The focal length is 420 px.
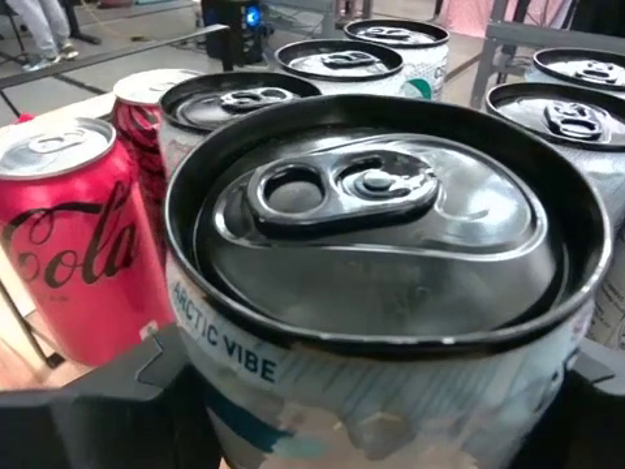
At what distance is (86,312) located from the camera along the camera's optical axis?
20.2 cm

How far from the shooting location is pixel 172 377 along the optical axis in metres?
0.061

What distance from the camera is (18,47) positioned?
120.69 inches

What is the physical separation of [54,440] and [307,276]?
3.6 cm

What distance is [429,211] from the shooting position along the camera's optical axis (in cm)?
6.9

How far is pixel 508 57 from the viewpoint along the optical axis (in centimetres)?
276.8

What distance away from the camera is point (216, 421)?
66 millimetres

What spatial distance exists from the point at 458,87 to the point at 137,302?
329.3 centimetres

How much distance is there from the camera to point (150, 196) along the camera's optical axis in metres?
0.246

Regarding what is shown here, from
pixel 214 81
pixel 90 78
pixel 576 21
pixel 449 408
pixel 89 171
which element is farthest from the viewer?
pixel 90 78

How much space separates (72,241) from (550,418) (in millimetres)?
179

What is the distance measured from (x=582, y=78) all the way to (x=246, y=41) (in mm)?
3474

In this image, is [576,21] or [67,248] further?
[576,21]

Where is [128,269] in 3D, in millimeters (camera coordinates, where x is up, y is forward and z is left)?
(-16, 200, 86)

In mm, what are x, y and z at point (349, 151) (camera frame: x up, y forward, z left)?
(15, 78, -7)

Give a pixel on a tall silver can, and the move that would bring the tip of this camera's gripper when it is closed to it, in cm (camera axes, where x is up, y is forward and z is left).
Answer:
(380, 282), offset (1.1, -4.7, 0.2)

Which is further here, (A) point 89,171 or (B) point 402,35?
(B) point 402,35

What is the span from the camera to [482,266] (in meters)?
0.063
